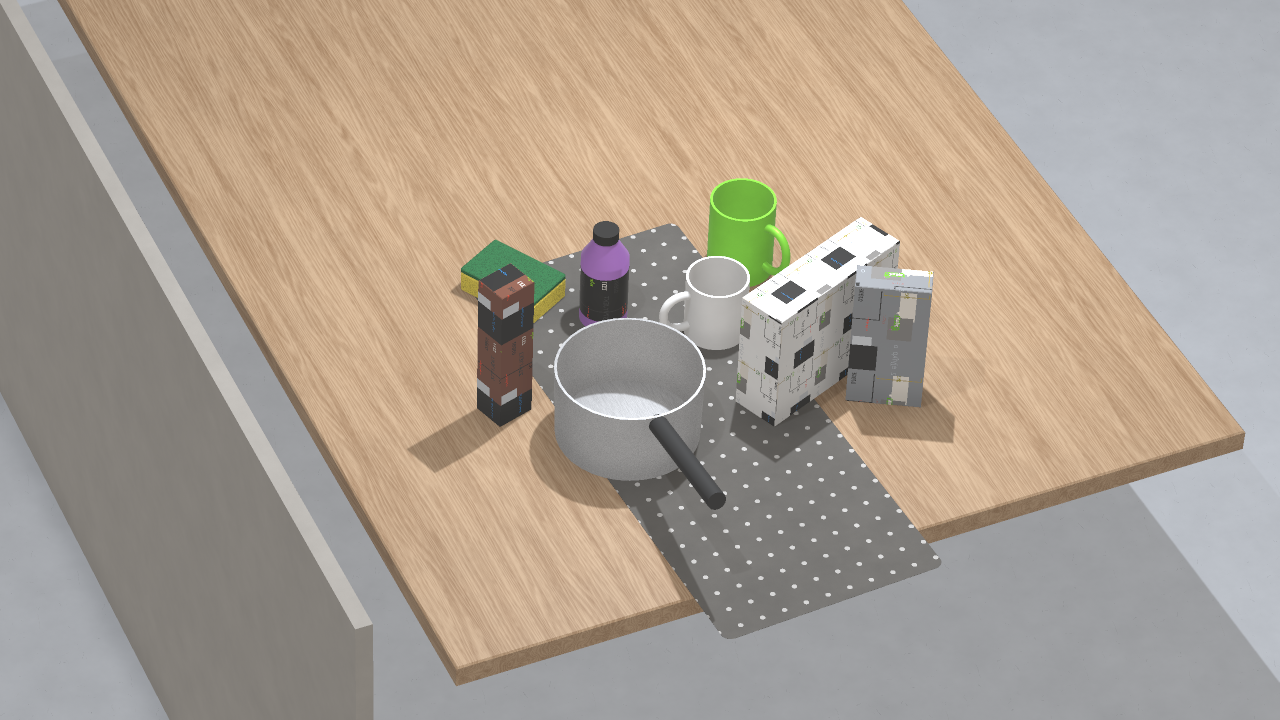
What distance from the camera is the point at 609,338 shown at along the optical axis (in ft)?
17.280

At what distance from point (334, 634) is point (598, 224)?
0.652m

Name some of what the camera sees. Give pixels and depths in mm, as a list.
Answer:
- mug (711, 302): 5314 mm
- pot (632, 403): 5284 mm

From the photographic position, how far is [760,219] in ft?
17.654

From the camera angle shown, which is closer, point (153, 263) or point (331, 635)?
point (331, 635)

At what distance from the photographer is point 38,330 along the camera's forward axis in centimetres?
589.2

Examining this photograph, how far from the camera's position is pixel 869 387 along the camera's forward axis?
528.8cm

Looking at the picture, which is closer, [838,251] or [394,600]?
[838,251]

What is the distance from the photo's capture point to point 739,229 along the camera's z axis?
5.385m

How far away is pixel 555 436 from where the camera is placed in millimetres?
5245

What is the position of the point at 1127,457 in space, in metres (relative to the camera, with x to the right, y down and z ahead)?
(0.551, 0.110, 5.251)

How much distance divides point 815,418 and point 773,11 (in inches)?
29.62

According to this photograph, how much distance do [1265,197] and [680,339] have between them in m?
1.611

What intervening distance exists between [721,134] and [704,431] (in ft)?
1.746

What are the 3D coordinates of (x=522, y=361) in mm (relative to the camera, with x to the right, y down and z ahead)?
(-132, 2, 5214)

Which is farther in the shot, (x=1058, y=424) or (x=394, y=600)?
(x=394, y=600)

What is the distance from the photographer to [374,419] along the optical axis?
5.257m

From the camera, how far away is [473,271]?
5399mm
